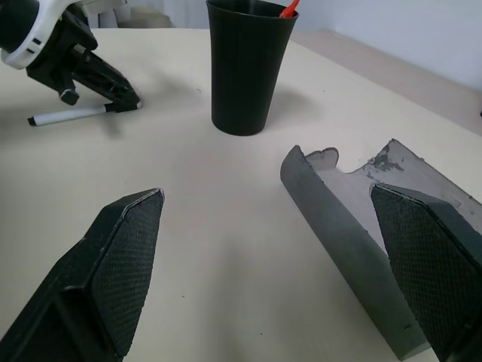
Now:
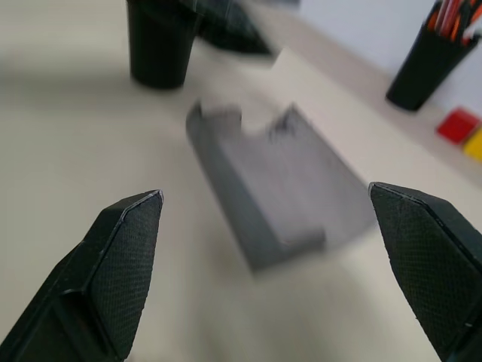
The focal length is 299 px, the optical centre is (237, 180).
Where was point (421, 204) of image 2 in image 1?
on the gripper
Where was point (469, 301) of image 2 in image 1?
on the gripper
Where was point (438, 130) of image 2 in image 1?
out of view
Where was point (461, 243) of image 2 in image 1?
on the gripper
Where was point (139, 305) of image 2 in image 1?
on the gripper
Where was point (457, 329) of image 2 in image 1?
on the gripper
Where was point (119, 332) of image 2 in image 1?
on the gripper
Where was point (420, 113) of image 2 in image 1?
out of view
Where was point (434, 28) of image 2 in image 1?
out of view
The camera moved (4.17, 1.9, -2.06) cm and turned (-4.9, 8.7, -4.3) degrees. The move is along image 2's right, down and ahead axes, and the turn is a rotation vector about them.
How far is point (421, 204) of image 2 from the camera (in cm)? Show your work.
Same point in image 1: it moves with the camera, so can't triangulate
Depth ≈ 7.6 cm
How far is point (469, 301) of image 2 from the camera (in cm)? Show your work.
Same point in image 1: it moves with the camera, so can't triangulate
Depth ≈ 6.0 cm
